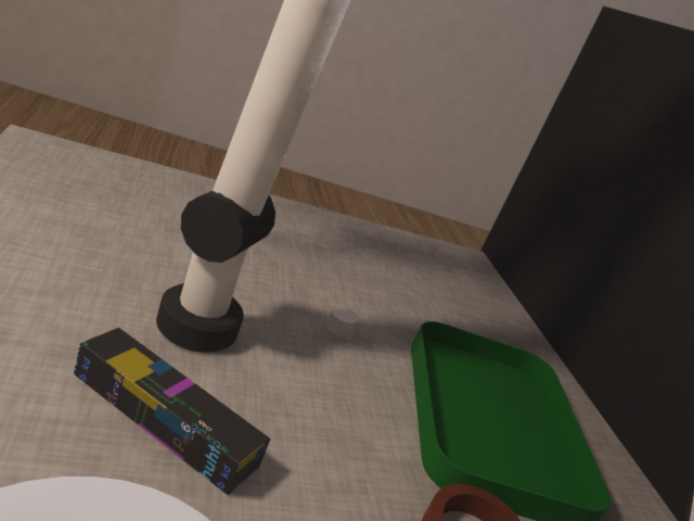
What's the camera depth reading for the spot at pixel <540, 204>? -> The camera sees the spot at pixel <540, 204> at a depth of 111.0 centimetres.
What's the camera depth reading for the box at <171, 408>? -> The camera sees the box at <171, 408> at a depth of 53.6 centimetres.
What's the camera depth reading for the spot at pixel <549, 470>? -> The camera sees the spot at pixel <549, 470> at a depth of 70.0 centimetres.
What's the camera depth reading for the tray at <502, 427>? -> The camera sees the tray at <502, 427> at a depth of 74.3 centimetres.
